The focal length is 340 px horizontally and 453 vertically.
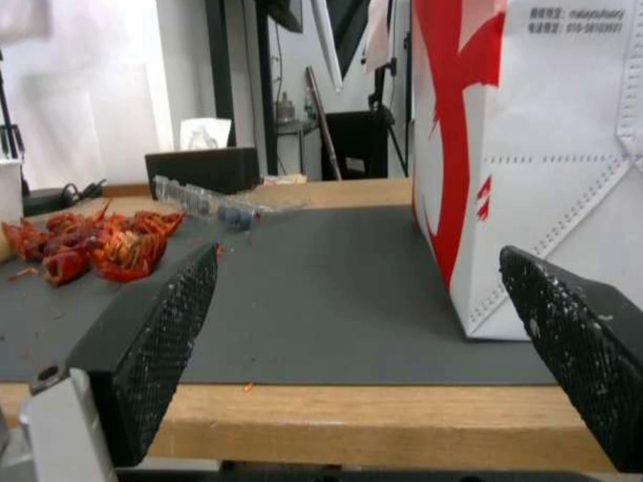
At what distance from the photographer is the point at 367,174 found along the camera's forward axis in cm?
262.6

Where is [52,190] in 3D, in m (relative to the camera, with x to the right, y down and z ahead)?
(-0.639, -0.090, 0.810)

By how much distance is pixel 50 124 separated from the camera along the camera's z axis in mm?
886

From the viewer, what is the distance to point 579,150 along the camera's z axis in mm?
200

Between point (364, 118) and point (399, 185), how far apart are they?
199.4cm

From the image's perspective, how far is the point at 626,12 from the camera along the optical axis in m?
0.185

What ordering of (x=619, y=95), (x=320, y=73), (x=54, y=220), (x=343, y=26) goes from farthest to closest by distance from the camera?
(x=320, y=73) → (x=343, y=26) → (x=54, y=220) → (x=619, y=95)

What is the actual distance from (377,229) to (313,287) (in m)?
0.171

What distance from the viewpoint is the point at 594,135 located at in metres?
0.198

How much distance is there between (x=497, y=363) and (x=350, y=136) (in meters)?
2.611

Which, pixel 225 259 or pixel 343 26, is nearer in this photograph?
pixel 225 259

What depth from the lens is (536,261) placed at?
0.329 feet

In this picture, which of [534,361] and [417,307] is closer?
[534,361]

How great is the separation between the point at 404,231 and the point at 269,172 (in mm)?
1116

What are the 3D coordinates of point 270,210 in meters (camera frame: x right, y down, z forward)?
(-0.089, -0.040, 0.596)

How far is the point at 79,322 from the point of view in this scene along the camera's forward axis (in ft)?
1.025

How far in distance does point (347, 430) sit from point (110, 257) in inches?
14.35

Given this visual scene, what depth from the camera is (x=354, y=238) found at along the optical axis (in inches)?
17.96

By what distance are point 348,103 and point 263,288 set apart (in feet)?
8.410

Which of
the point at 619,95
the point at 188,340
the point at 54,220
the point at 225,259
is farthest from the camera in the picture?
the point at 54,220

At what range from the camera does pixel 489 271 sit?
22.1cm

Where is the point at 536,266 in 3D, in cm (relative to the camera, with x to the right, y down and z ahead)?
(6.4, 0.6, 9.8)

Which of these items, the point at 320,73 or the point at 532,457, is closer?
the point at 532,457
